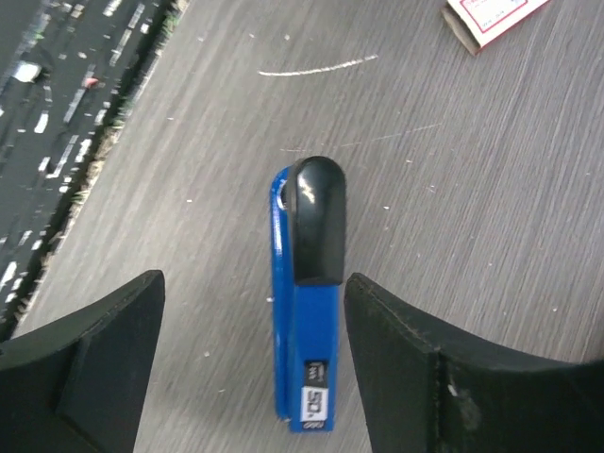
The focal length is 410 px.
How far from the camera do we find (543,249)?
28.7 centimetres

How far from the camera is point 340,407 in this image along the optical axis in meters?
0.25

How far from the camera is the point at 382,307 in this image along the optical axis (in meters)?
0.11

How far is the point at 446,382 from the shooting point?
0.07 metres

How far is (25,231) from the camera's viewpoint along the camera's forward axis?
0.23m

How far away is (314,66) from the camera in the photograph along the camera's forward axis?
0.27 m

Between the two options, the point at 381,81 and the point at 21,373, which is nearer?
the point at 21,373

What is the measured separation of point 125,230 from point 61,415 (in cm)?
18.2

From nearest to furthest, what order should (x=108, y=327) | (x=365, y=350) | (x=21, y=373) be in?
(x=21, y=373) < (x=108, y=327) < (x=365, y=350)

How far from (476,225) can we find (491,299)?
4.9 cm

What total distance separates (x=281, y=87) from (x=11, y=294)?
20.7 centimetres

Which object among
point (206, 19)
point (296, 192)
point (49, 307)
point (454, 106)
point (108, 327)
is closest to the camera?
point (108, 327)

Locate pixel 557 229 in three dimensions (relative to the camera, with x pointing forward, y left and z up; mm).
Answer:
(291, -170, -2)

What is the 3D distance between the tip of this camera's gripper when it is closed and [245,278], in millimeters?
101

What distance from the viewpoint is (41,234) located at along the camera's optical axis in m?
0.23

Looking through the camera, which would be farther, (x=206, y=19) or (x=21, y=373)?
(x=206, y=19)

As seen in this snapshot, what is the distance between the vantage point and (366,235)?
26.5cm

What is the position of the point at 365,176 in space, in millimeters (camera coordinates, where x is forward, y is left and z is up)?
(269, -40, 32)

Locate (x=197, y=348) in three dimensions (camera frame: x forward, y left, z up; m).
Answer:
(0.238, 0.062, -0.073)

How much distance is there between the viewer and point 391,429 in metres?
0.10

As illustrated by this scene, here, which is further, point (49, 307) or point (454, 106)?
point (454, 106)

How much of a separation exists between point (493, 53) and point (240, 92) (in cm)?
17.7

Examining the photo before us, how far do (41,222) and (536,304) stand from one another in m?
0.32

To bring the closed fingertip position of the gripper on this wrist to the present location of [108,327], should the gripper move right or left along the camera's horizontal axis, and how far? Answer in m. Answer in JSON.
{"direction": "left", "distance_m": 0.027}

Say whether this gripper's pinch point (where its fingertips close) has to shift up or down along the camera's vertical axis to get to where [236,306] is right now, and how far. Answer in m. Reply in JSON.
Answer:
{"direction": "down", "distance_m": 0.029}

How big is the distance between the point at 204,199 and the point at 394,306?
16.7 cm

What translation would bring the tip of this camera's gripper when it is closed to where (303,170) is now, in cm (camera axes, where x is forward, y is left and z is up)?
(4.9, -1.9, 4.7)
